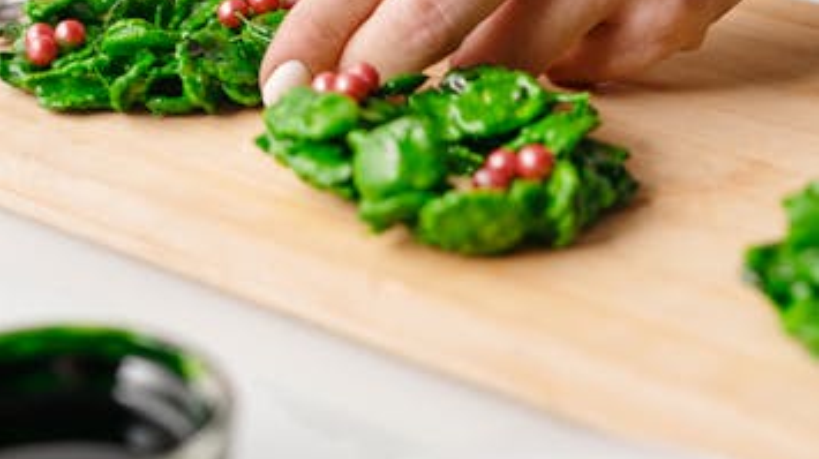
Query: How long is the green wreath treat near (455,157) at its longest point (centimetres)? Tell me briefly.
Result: 8.8 centimetres or so.
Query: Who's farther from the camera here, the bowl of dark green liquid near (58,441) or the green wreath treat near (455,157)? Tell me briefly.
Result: The green wreath treat, it's more distant.
